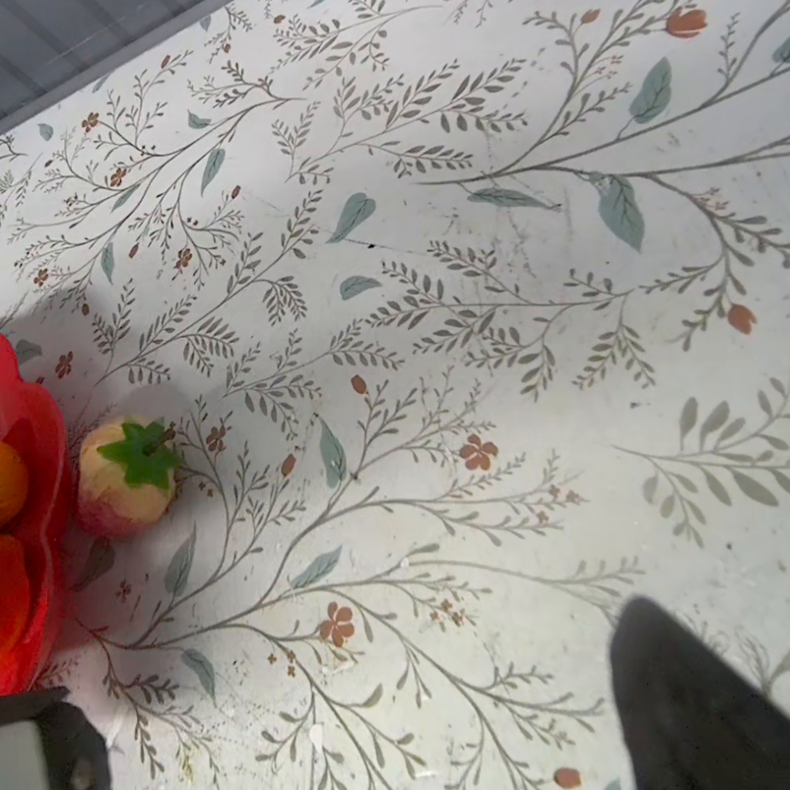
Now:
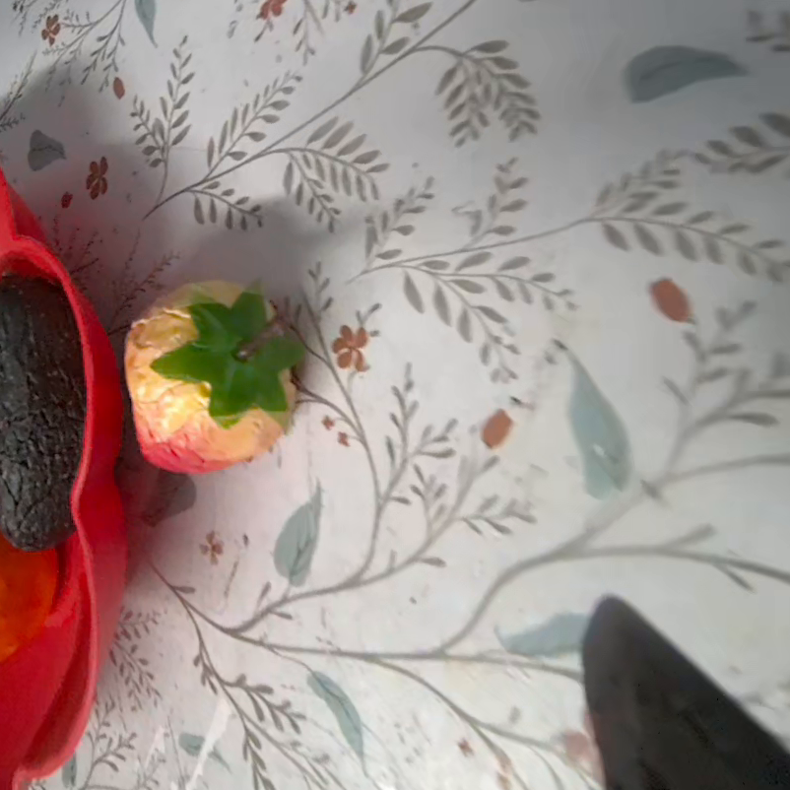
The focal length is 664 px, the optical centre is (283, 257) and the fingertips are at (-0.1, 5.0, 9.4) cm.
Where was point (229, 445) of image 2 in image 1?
[134, 504]
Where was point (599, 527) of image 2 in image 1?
[334, 501]
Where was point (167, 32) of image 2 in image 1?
[120, 276]
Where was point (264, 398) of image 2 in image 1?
[157, 479]
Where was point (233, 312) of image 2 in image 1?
[146, 430]
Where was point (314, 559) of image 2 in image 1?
[190, 574]
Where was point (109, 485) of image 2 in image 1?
[61, 539]
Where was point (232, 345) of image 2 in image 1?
[143, 445]
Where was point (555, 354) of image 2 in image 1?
[314, 419]
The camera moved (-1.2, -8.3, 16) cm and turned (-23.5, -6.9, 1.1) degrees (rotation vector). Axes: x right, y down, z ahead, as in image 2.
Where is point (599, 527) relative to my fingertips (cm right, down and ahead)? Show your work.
Same point in image 1: (334, 501)
Lens distortion: small
Without the rotation = (334, 501) rotated by (23.5, 6.9, -1.1) degrees = (413, 218)
Disparity in y = 218 − 527 = -309 px
Pixels from centre = 218 − 257 = -39 px
Depth = (focal length × move down − pixels from centre × move ahead) ÷ disparity = (664 × (-8.3) − (-39) × 16) ÷ (-309) = (-5511.2 − (-624)) ÷ (-309) = -4887.2 ÷ (-309) = 15.8 cm
Right of the camera ≈ 7.5 cm
Down from the camera ≈ 6.0 cm
From the fingertips = (right, down, depth) − fingertips = (7.5, 6.0, 15.8) − (-0.1, 5.0, 9.4) = (7.6, 1.0, 6.4) cm
If I closed now, would that point be between the fingertips? no
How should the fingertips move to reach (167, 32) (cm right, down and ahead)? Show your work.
Same point in image 1: (120, 276)
Lens distortion: small, but non-square pixels can throw off triangulation
Estimated depth ≈ 26.0 cm
Right of the camera ≈ -4.5 cm
Down from the camera ≈ -8.3 cm
From the fingertips = (right, down, depth) − fingertips = (-4.5, -8.3, 26.0) − (-0.1, 5.0, 9.4) = (-4.4, -13.3, 16.6) cm
If I closed now, would that point be between the fingertips? no
